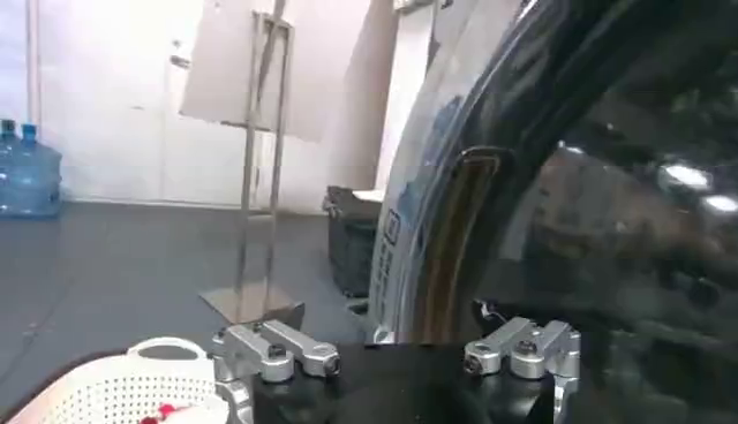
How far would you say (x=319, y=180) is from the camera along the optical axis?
3.027 m

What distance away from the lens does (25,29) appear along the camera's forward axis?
7.093 ft

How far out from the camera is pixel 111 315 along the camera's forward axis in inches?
47.02

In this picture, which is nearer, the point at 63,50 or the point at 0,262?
the point at 0,262

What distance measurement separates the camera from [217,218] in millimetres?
2685

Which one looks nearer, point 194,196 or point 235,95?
point 235,95

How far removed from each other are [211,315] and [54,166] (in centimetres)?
150.8

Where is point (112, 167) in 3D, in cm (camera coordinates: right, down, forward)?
(-174.9, -34.7, 253.3)

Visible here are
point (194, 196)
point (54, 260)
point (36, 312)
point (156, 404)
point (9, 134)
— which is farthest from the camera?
point (194, 196)

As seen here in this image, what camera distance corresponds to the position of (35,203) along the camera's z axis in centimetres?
197.8

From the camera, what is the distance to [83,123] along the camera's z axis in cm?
240.3

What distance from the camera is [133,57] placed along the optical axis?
2.444 metres

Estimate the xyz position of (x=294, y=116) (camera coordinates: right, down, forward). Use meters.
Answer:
(-0.283, -0.367, 1.367)

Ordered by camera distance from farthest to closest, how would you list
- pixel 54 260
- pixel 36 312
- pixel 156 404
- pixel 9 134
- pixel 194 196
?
pixel 194 196
pixel 9 134
pixel 54 260
pixel 36 312
pixel 156 404

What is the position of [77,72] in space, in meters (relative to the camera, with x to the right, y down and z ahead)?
(-1.826, -0.910, 2.331)

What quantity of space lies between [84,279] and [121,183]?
4.665ft

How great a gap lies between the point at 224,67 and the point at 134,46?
1.773 metres

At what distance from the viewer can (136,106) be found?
2513 mm

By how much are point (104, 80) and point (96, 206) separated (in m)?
0.811

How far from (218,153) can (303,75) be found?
1716 millimetres

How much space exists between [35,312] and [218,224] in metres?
1.437

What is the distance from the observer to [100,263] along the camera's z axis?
1.587 m

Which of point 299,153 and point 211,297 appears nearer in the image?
point 211,297
